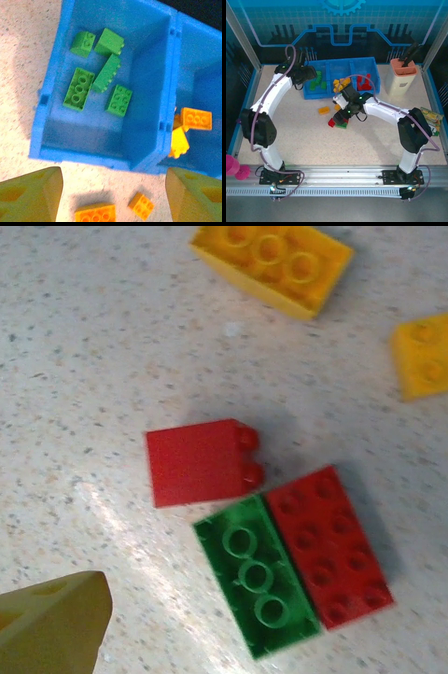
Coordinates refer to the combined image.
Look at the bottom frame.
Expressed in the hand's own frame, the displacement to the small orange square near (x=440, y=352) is 66 mm right, 44 mm up and 83 mm forward.
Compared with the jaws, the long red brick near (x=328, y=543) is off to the right.
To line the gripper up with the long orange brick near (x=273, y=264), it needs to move 2 mm left.
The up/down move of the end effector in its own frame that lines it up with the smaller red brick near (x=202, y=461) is 5 mm up.
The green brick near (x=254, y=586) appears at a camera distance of 154 mm.
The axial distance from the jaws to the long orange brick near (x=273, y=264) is 105 mm.
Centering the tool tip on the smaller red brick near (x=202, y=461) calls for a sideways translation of 30 mm left.
